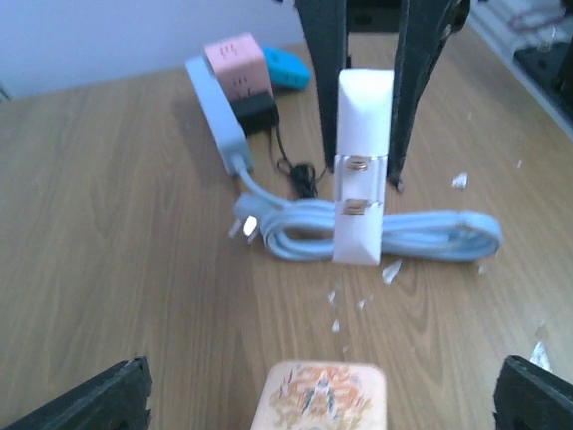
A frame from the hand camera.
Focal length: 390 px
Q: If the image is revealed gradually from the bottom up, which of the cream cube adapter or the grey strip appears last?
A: The grey strip
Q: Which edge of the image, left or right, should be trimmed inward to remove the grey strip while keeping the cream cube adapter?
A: Left
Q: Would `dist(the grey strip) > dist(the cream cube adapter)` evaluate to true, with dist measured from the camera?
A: Yes
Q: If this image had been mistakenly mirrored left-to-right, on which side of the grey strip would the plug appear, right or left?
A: Left
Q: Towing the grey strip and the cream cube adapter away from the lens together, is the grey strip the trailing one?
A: No
